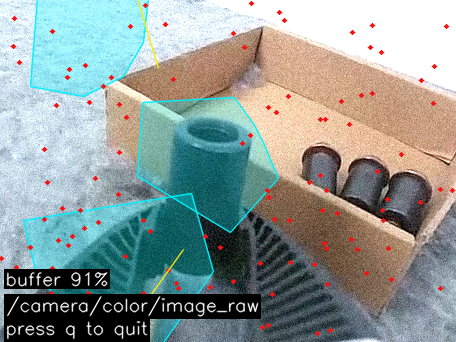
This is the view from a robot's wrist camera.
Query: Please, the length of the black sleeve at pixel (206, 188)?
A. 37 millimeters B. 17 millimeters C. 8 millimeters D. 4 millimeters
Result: A
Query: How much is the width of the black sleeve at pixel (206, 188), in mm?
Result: 17 millimeters
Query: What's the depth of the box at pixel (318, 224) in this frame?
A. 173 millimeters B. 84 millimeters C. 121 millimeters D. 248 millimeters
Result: A
